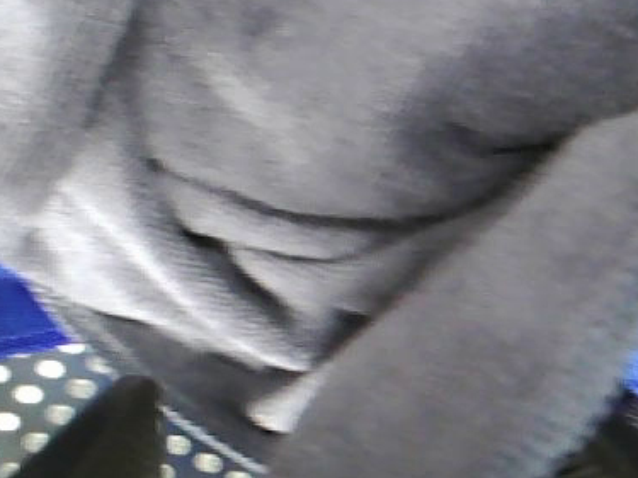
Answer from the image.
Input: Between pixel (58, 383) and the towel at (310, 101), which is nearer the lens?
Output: The towel at (310, 101)
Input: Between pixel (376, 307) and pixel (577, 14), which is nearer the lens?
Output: Pixel (577, 14)
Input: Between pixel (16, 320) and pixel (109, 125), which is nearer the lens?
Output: Pixel (109, 125)
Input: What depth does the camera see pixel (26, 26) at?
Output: 0.132 metres
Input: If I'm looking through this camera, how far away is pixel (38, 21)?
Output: 0.131 metres
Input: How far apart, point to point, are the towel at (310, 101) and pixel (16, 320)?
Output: 0.131 metres
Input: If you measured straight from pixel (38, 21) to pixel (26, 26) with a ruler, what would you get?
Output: 0.002 metres
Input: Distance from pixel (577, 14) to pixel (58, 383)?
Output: 0.170 metres
